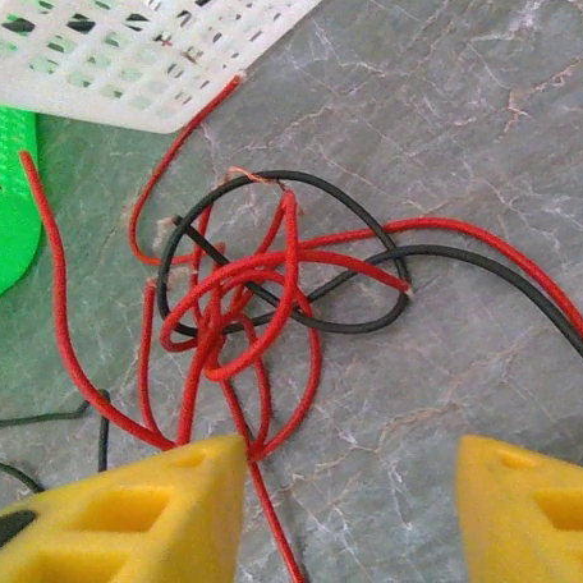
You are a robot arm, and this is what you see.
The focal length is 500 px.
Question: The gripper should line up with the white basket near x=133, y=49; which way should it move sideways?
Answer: left

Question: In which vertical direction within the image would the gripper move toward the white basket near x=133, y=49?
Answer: up

